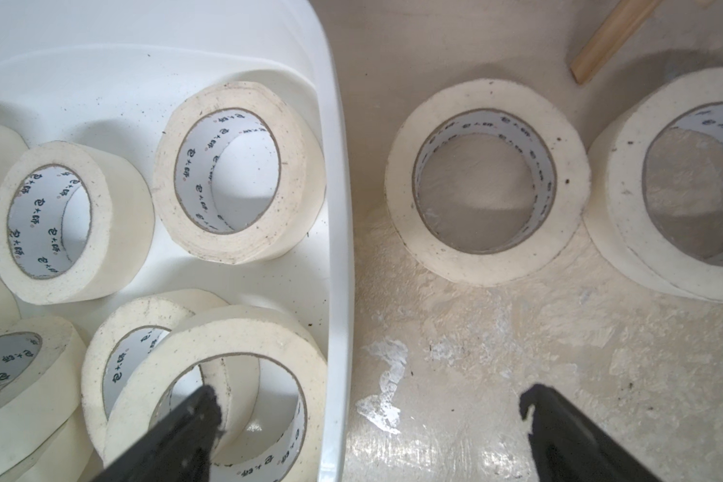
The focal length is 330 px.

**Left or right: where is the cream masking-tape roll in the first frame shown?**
left

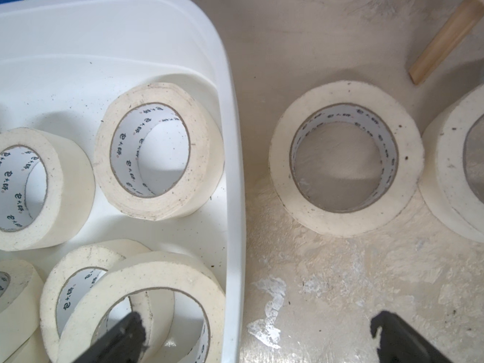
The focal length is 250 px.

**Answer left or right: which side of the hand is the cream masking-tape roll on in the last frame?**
left

